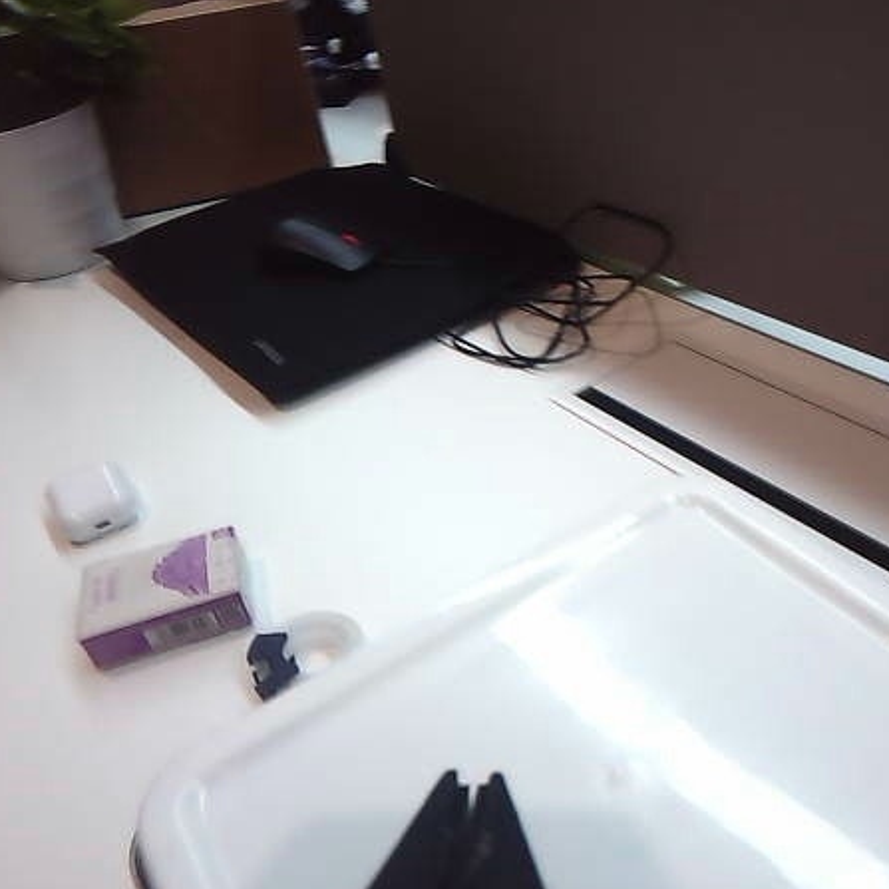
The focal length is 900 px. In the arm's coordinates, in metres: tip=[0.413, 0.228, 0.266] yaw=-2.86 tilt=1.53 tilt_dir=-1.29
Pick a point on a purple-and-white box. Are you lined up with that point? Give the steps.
Purple-and-white box: pixel (162, 599)
Where the gripper would land if it went straight down: below the image
Gap right in the image: about -0.213 m
Gap up in the image: about 0.284 m
Image right, in the arm's axes = (cos(yaw), sin(yaw)) = (cos(-2.86), sin(-2.86)) = (-0.961, -0.278)
Image up, in the arm's axes = (-sin(yaw), cos(yaw)) = (0.278, -0.961)
Move = gap right * image right + gap up * image up = -0.213 * (-0.961, -0.278) + 0.284 * (0.278, -0.961) = (0.284, -0.214) m
New position = tip + move = (0.413, 0.228) + (0.284, -0.214) = (0.697, 0.014) m
Length of the move = sqrt(0.284^2 + (-0.214)^2) = 0.356 m
Lined up (within 0.02 m)? 0.356 >= 0.02, so no
